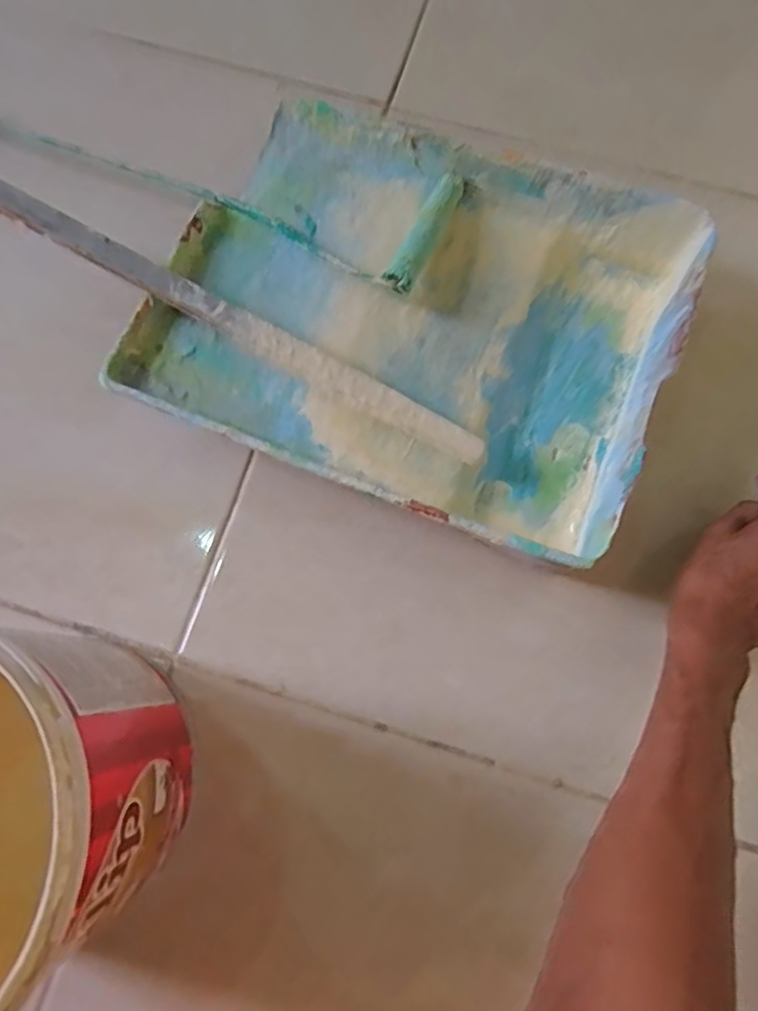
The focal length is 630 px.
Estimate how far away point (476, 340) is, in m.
0.427
